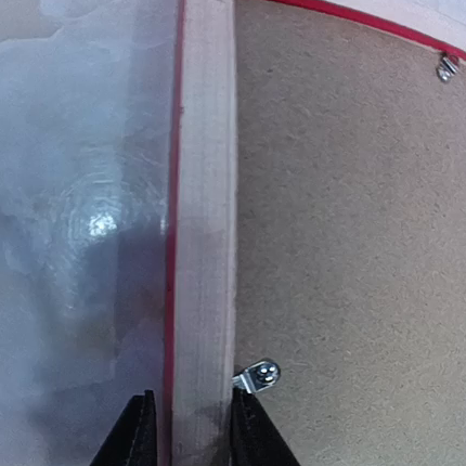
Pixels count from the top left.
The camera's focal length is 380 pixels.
* **lateral correction for the small metal clip at pixel 259,376:** right
* **depth of the small metal clip at pixel 259,376 (inches):** 4
